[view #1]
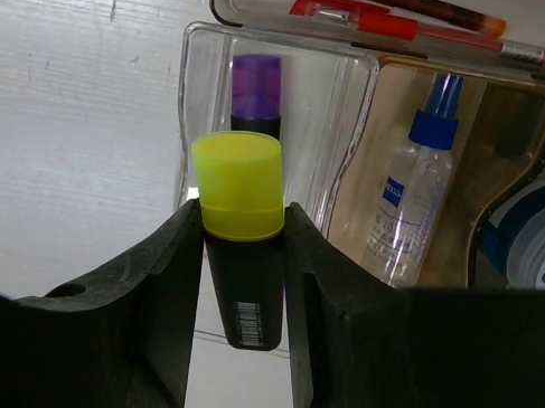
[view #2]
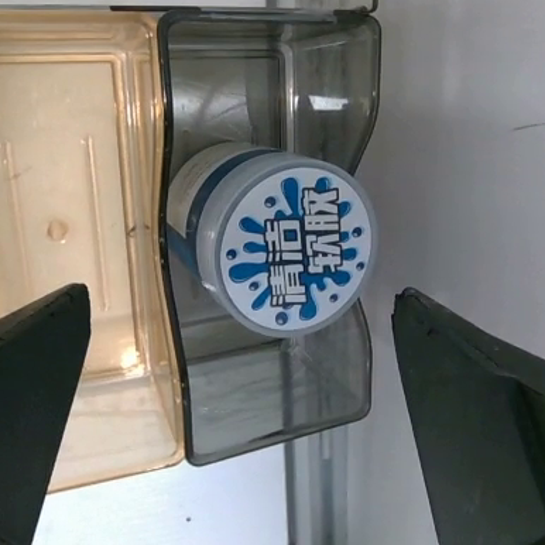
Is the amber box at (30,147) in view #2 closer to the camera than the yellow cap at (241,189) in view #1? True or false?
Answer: False
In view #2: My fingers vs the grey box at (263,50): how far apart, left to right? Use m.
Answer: right 0.006
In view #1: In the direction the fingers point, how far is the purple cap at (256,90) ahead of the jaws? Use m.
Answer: 0.090
